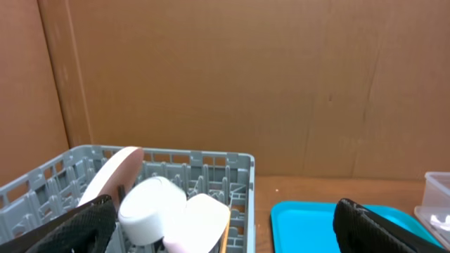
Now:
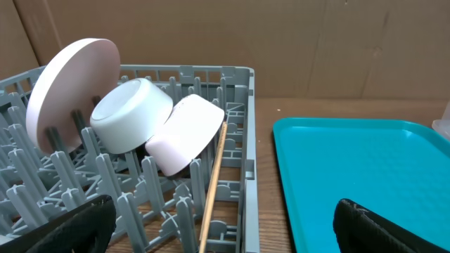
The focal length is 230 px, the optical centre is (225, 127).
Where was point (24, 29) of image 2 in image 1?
[62, 113]
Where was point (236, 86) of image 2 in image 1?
[239, 169]
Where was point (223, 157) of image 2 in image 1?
[227, 245]
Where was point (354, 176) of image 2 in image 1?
out of view
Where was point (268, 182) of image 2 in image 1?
out of view
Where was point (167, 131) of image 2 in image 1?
[182, 230]
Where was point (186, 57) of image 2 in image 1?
[196, 140]
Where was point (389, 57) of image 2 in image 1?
[372, 144]
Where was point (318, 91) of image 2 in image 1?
[312, 171]
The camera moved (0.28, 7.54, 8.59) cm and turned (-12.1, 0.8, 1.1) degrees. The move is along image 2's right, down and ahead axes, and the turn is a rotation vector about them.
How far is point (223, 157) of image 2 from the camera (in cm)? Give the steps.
Same point in image 1: (227, 245)
Lens distortion: small
Corrected for the turn = (227, 245) rotated by (12.1, -0.8, -1.1) degrees = (225, 189)
Disparity in y = 189 - 157 = 32 px
Pixels from centre = 189 - 127 = 62 px
Depth = (focal length · move down - pixels from centre · move ahead) / disparity = (230 · 7.54 - 62 · 8.59) / 32 = (1734.2 - 532.58) / 32 = 1201.62 / 32 = 37.6 cm
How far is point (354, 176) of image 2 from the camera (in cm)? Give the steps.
Same point in image 1: out of view, so can't triangulate
Estimated depth ≈ 34.4 cm
